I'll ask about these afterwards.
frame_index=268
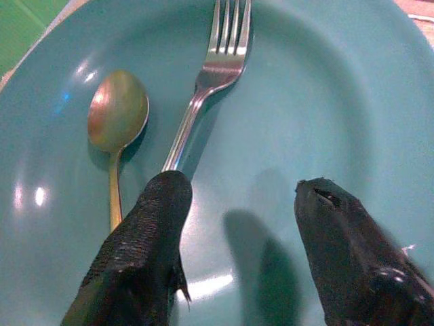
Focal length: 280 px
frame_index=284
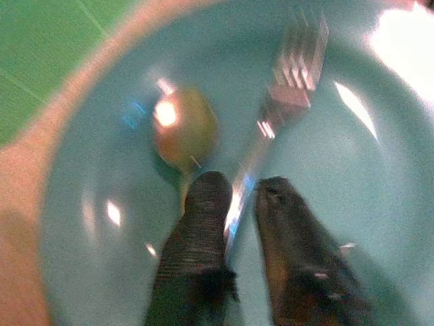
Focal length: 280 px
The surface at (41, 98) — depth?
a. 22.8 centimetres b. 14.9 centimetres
a
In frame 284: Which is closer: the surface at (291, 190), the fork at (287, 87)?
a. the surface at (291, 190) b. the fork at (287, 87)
a
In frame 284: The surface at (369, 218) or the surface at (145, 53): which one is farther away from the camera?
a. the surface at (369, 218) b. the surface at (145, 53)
b
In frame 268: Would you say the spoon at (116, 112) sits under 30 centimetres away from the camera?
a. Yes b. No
a
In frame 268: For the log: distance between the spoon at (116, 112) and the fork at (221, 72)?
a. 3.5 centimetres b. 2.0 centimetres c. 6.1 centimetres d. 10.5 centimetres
c
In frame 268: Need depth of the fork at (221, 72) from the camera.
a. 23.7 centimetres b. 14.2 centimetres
b
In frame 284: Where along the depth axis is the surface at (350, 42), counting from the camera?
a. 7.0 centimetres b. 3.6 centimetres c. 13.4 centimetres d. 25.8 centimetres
c
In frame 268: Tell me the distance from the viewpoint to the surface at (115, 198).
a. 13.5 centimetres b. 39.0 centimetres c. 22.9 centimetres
a
